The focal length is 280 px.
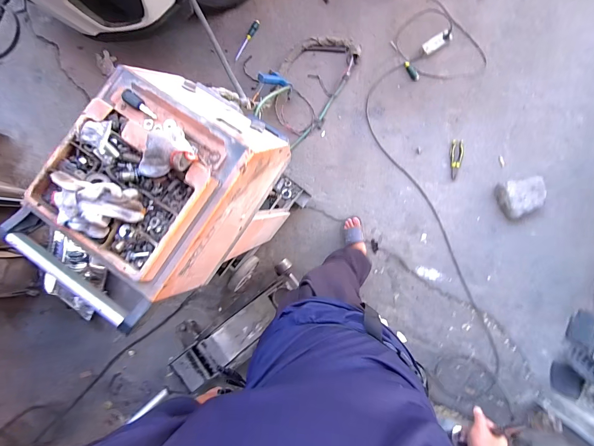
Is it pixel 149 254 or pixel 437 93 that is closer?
pixel 149 254

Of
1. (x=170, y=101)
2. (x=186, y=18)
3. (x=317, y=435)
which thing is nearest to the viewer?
(x=317, y=435)

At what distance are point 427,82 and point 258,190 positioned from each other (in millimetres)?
1200

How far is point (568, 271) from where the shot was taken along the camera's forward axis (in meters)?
1.347

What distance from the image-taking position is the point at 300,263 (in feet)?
4.739

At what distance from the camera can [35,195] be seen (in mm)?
603

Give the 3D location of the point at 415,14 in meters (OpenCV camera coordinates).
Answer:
(0.624, -1.099, 1.484)

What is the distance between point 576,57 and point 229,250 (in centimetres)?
197.3

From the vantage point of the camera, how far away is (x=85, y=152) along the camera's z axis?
0.603 metres

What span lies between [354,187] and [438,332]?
816 millimetres

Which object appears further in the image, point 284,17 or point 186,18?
point 284,17

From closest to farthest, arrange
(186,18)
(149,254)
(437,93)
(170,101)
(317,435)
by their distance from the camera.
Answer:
(317,435), (149,254), (170,101), (186,18), (437,93)

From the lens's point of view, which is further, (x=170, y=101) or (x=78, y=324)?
(x=78, y=324)

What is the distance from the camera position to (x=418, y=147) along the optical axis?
143.9 cm

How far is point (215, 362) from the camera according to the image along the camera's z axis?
1288mm

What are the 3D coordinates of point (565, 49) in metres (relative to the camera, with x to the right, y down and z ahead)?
(1.386, -0.896, 1.455)

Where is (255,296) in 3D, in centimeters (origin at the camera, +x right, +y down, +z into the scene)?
(-19.8, 34.8, 134.2)

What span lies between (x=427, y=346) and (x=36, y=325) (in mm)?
2059

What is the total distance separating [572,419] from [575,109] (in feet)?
4.639

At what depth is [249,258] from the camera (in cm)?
132.3

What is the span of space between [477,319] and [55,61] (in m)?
2.628

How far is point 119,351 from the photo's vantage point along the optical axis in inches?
60.02

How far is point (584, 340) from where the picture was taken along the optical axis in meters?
1.306
